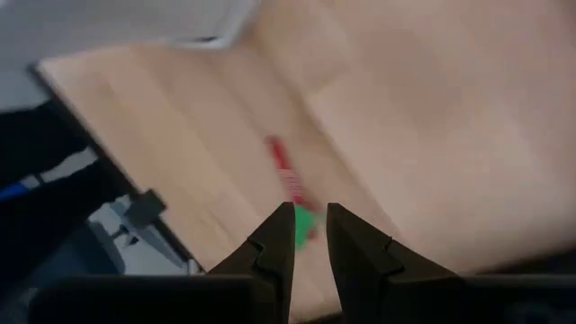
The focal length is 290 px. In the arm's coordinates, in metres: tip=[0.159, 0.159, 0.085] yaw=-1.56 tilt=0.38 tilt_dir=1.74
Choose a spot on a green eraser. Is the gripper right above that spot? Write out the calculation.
Green eraser: at (306, 228)
Where the gripper would land: (355, 138)
Offset right in the image ≈ -0.031 m
Offset up in the image ≈ -0.079 m
Image right, in the arm's axes = (cos(yaw), sin(yaw)) = (cos(-1.56), sin(-1.56)) = (0.011, -1.000)
Image up, in the arm's axes = (-sin(yaw), cos(yaw)) = (1.000, 0.011)
Move = offset right × image right + offset up × image up = -0.031 × (0.011, -1.000) + (-0.079) × (1.000, 0.011) = (-0.079, 0.030) m
New position = tip + move = (0.159, 0.159) + (-0.079, 0.030) = (0.080, 0.189) m
Distance to move = √((-0.079)² + 0.030²) = 0.085 m
Lined up (within 0.02 m)? 0.085 ≥ 0.02, so no
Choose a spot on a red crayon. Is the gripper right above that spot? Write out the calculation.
Red crayon: at (287, 175)
Where the gripper would land: (355, 138)
Offset right in the image ≈ -0.046 m
Offset up in the image ≈ -0.036 m
Image right, in the arm's axes = (cos(yaw), sin(yaw)) = (cos(-1.56), sin(-1.56)) = (0.011, -1.000)
Image up, in the arm's axes = (-sin(yaw), cos(yaw)) = (1.000, 0.011)
Move = offset right × image right + offset up × image up = -0.046 × (0.011, -1.000) + (-0.036) × (1.000, 0.011) = (-0.037, 0.046) m
New position = tip + move = (0.159, 0.159) + (-0.037, 0.046) = (0.122, 0.205) m
Distance to move = √((-0.037)² + 0.046²) = 0.059 m
Lined up (within 0.02 m)? 0.059 ≥ 0.02, so no
